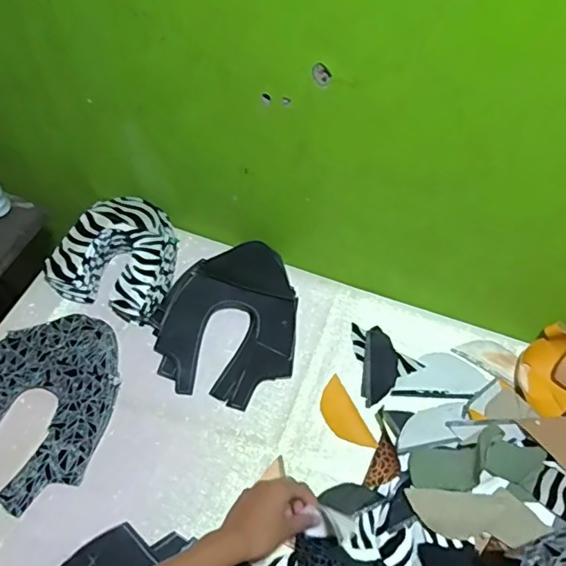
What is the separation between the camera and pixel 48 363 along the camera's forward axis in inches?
27.31

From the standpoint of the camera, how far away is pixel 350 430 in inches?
27.17

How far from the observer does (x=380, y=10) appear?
18.58 inches

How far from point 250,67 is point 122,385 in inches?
16.73

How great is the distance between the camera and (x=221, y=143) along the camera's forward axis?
0.676 meters

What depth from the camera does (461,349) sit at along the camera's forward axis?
0.749 metres

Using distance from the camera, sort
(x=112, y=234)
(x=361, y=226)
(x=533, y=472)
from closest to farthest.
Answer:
(x=533, y=472) → (x=361, y=226) → (x=112, y=234)

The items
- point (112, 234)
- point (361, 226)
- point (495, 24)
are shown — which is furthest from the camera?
point (112, 234)

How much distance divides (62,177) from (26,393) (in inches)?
13.91

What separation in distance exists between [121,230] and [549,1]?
0.585m

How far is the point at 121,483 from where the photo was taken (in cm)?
64.2

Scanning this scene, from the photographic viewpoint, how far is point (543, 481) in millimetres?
606

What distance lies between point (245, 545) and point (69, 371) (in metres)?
0.326

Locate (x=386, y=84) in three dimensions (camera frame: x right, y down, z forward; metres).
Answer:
(0.100, -0.191, 0.522)

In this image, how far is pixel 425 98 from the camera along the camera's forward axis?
0.516 metres

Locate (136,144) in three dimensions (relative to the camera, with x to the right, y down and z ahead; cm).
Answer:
(-20.6, -19.5, 76.4)

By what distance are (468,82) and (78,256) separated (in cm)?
56.0

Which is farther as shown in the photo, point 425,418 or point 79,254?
point 79,254

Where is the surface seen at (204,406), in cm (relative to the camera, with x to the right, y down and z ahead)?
(-10.2, 16.0, 70.1)

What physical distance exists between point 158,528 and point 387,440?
0.291 meters

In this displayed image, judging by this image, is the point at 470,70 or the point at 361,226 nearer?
the point at 470,70

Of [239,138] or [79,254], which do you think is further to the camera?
[79,254]

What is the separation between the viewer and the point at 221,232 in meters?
0.832
